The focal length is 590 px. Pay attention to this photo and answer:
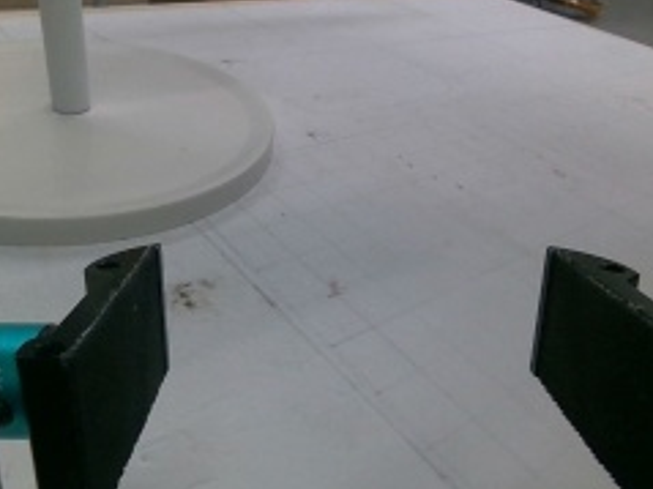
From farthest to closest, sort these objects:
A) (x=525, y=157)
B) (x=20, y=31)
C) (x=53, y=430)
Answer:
(x=20, y=31)
(x=525, y=157)
(x=53, y=430)

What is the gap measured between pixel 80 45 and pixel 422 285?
195 mm

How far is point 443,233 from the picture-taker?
0.28 m

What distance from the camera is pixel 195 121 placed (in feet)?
1.01

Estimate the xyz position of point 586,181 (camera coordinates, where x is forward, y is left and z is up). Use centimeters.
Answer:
(35.1, -14.9, 3.6)

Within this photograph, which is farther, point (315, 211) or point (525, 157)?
point (525, 157)

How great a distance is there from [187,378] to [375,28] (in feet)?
1.45

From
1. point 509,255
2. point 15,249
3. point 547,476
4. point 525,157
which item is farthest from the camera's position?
point 525,157

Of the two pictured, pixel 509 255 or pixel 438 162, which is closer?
pixel 509 255

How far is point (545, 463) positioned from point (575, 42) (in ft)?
1.84

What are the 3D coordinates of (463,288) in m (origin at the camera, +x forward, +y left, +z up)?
(0.245, -0.055, -0.018)

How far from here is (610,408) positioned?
8.9 cm

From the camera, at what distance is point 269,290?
0.732 ft

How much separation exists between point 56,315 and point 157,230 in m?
0.06

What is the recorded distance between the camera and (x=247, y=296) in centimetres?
21.8

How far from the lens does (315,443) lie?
6.76 inches

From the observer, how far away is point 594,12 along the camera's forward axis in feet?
12.03

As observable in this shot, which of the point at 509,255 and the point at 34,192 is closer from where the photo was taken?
the point at 34,192

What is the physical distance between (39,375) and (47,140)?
9.05 inches

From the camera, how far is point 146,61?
1.184 feet

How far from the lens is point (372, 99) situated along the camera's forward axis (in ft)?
1.31

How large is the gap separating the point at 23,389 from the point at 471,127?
359 mm

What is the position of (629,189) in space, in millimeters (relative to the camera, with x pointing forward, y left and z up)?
(352, -175, 32)
